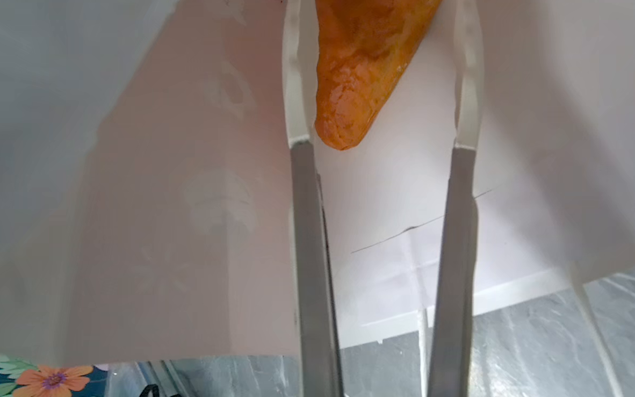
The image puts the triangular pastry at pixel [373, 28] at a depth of 188 mm.
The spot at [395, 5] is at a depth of 181 mm.
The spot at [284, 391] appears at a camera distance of 296 mm.
